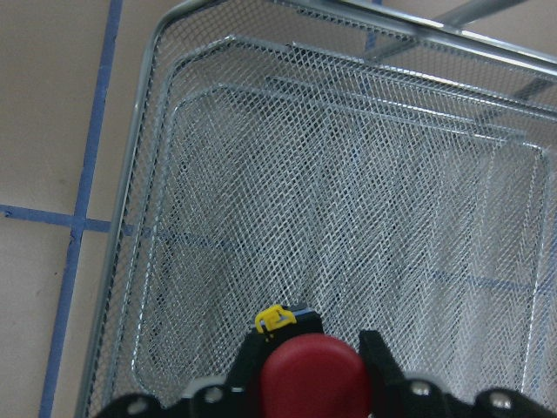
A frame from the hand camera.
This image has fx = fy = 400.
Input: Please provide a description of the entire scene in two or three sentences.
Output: A silver wire mesh basket rests on a beige surface marked with crossing blue lines. At the bottom edge, a round red object is positioned at a black gripper, and a small yellow and black item is visible just beyond it. The remainder of the basket that can be seen appears empty.
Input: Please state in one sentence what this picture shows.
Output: The picture shows a round red object at a black gripper, above a wire mesh basket that contains a small yellow and black item.
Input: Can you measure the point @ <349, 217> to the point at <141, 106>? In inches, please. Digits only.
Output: 8.8
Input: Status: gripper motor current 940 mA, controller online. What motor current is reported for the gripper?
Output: The reported gripper motor current is 940 mA.
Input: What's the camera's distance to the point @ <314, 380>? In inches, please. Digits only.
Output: 5.1
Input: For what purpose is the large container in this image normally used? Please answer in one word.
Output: Storage
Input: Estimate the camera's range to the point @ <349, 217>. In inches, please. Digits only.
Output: 14.7
